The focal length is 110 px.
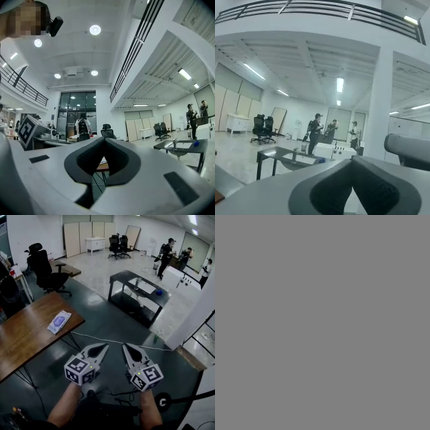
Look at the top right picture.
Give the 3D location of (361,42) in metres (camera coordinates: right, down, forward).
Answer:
(0.535, -0.969, 1.366)

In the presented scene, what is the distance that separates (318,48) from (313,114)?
441.7 centimetres

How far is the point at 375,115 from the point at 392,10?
15.852 feet

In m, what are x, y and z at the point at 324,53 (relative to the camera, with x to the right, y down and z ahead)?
(0.009, -1.199, 2.268)

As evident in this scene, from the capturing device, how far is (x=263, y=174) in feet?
6.736

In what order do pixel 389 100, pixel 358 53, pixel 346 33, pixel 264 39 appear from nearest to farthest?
pixel 389 100, pixel 346 33, pixel 358 53, pixel 264 39

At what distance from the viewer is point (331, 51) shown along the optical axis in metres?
2.138

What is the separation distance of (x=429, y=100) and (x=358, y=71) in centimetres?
263.6

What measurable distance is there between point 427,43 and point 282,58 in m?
3.505

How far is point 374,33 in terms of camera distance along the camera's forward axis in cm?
135.6

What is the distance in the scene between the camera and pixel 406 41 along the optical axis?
1256 millimetres

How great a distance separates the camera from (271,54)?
2897 millimetres

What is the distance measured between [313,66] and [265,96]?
4976 mm

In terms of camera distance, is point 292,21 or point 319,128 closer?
point 292,21

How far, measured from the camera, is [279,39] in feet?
7.244

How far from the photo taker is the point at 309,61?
102.89 inches

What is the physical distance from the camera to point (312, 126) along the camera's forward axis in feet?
12.966

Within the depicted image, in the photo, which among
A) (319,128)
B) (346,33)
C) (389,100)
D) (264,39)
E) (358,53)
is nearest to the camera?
(389,100)

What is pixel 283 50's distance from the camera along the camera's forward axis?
2.570 metres

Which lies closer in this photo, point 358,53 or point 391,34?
point 391,34

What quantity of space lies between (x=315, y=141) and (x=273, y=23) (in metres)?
3.589

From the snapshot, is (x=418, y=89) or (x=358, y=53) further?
(x=418, y=89)

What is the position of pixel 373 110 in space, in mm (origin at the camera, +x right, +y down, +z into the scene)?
(609, 36, 1186)
